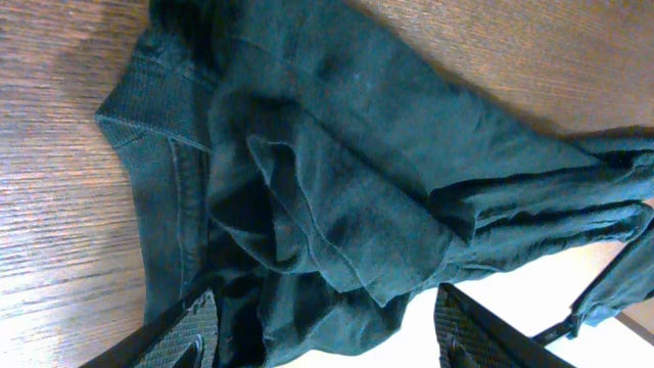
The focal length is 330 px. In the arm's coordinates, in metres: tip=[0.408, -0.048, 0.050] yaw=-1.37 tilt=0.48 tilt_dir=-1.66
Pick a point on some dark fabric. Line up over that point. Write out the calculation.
Dark fabric: at (341, 183)
Where the gripper would land: (294, 249)
Offset right in the image ≈ 0.026 m
Offset up in the image ≈ 0.012 m
Image right, in the arm's axes = (cos(yaw), sin(yaw)) = (cos(-1.37), sin(-1.37)) = (0.199, -0.980)
Image up, in the arm's axes = (-sin(yaw), cos(yaw)) = (0.980, 0.199)
Move = offset right · image right + offset up · image up = 0.026 · (0.199, -0.980) + 0.012 · (0.980, 0.199) = (0.017, -0.023) m
Goal = tip + move = (0.408, -0.048) + (0.017, -0.023) = (0.425, -0.071) m
Length of the move = √(0.017² + (-0.023)²) = 0.029 m
Already lined up (within 0.02 m)? 0.029 ≥ 0.02, so no
